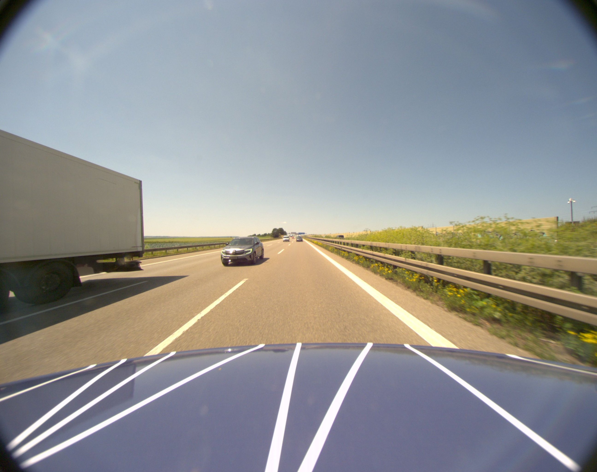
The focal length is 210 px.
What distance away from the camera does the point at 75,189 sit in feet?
19.8

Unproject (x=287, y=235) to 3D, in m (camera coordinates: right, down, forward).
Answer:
(-3.64, -0.73, 63.68)

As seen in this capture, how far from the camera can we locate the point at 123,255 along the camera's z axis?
7595 millimetres

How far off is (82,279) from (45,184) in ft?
9.13

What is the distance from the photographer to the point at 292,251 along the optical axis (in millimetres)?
21871

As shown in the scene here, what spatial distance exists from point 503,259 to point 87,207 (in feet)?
35.6

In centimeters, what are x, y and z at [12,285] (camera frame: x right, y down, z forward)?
(-640, 106, 468)

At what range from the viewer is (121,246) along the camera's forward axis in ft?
24.7

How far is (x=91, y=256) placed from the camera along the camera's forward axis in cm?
641

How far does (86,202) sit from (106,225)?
2.89 feet

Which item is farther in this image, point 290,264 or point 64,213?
point 290,264

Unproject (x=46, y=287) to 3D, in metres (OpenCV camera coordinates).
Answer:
(-6.41, 1.26, 5.31)

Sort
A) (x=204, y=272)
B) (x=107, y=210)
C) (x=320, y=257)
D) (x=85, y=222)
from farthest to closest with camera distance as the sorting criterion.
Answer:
(x=320, y=257) → (x=204, y=272) → (x=107, y=210) → (x=85, y=222)

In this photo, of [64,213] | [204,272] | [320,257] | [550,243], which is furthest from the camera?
[320,257]

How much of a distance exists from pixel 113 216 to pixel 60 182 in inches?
69.0

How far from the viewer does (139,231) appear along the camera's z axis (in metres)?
8.43

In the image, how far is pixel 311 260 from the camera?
13634 mm

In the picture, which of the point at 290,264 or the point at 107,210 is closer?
the point at 107,210

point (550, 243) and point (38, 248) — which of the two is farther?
point (38, 248)

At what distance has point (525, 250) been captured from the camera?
3.98 m

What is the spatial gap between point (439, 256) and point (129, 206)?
1039 cm

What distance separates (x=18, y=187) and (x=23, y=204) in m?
0.38

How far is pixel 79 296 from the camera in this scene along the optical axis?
6.53m
